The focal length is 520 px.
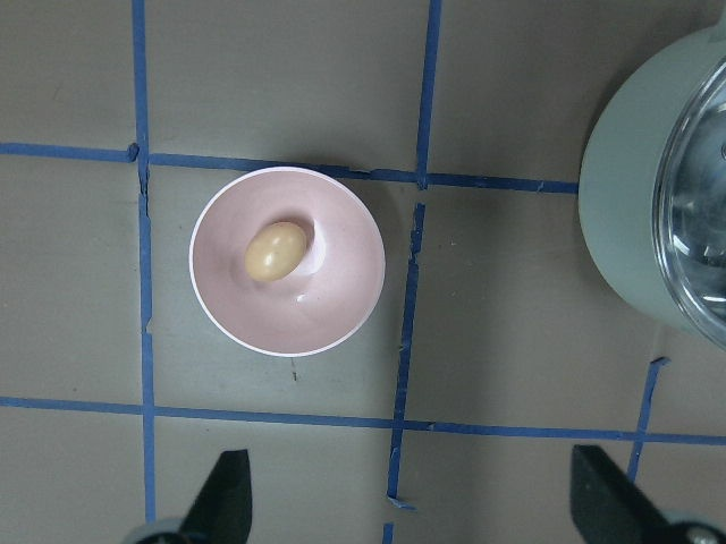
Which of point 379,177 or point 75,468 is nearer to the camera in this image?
point 379,177

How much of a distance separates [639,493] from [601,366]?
417mm

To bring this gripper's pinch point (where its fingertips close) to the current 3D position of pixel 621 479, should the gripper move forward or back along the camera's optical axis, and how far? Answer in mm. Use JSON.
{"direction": "back", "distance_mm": 37}

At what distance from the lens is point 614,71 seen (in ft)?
1.44

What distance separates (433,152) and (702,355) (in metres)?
0.32

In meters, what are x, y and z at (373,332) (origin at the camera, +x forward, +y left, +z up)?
(0.490, -0.005, -0.058)

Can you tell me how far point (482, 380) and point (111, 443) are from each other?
1.201 ft

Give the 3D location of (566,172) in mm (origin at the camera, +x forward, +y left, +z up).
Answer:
(459, -174, 86)

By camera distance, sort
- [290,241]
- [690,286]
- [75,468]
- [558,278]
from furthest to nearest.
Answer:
[75,468] > [558,278] > [290,241] > [690,286]

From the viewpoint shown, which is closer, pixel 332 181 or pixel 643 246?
pixel 643 246

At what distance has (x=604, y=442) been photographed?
52.0 centimetres

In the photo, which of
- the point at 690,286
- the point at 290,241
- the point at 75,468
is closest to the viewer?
the point at 690,286

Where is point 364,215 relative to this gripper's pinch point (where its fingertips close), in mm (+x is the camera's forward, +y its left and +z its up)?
(242, 14, 101)

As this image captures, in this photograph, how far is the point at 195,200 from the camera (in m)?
0.46

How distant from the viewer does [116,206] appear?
0.46 meters

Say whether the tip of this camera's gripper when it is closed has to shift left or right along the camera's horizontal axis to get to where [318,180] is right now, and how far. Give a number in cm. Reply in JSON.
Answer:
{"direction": "left", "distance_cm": 5.0}

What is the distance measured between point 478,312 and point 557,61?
22.6 centimetres

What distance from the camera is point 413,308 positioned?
485mm

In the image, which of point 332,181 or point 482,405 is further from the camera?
point 482,405

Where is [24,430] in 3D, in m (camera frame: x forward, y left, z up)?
(0.507, 0.334, -0.155)

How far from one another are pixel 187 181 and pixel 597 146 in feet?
1.11

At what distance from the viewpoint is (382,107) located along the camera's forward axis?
0.44 metres

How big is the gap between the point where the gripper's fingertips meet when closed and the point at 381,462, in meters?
0.38

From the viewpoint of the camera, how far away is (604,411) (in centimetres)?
51.2

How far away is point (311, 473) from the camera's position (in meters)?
0.52

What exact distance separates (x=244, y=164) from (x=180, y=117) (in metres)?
0.07

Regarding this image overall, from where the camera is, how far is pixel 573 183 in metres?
0.46
